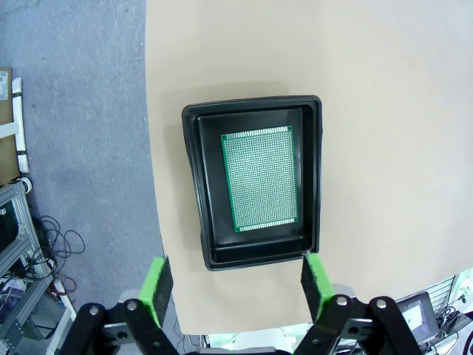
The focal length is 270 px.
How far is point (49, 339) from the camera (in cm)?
110.6
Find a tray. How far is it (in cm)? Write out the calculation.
Location: (202, 192)
Opposite edges: (195, 188), (320, 174)
Apparent size = sqrt((320 - 195)**2 + (188 - 174)**2) = 126 px
True size ~ 13.1 cm
Depth = focal length * true size / apparent size = 270 * 13.1 / 126 = 28.1 cm
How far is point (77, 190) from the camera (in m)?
1.149
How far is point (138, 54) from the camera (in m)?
1.002
